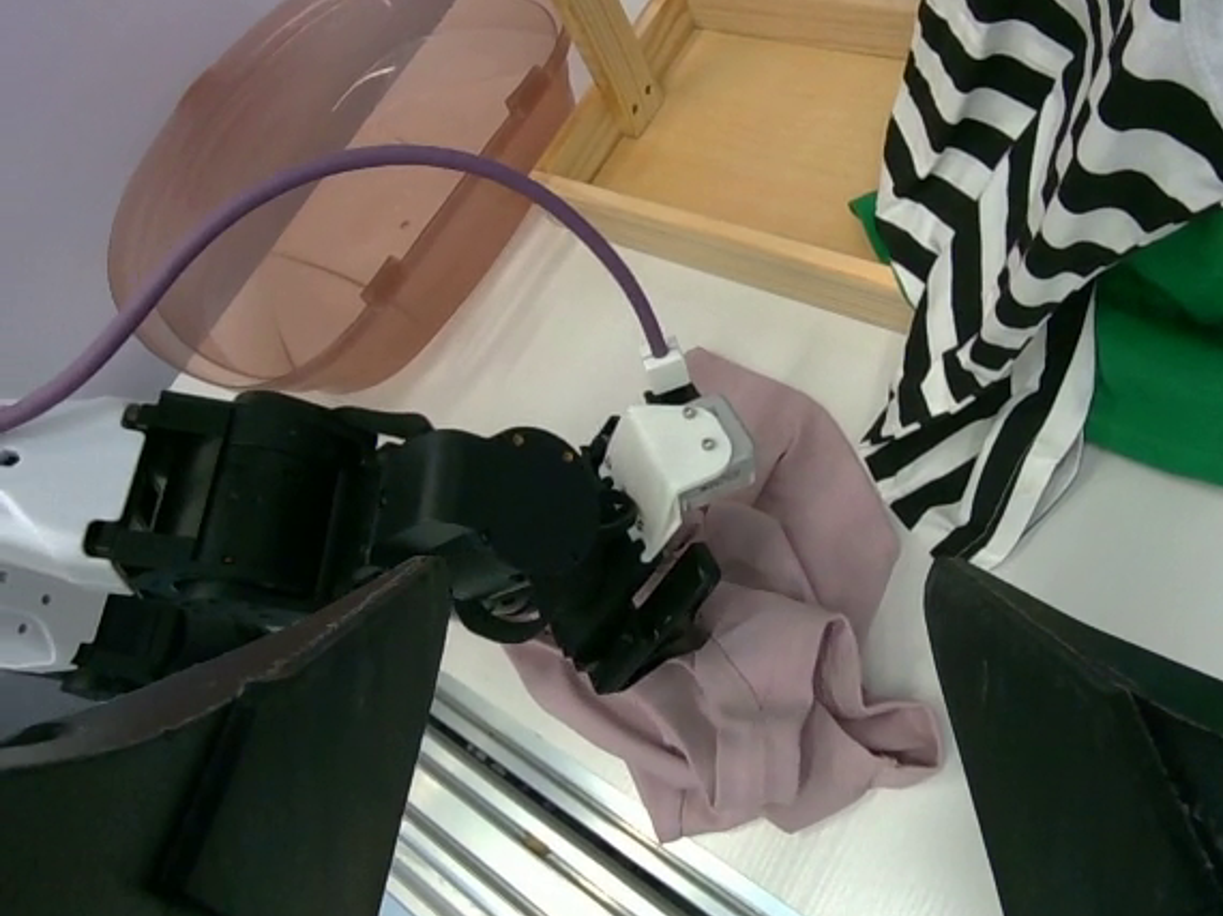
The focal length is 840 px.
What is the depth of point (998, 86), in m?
0.47
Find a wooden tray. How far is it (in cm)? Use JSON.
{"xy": [721, 142], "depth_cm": 67.2}
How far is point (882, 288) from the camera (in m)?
0.53
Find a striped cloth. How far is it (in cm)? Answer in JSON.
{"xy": [1103, 89], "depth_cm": 27.6}
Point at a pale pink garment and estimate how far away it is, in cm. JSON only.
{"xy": [752, 728], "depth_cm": 43.2}
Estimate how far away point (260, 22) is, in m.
0.76
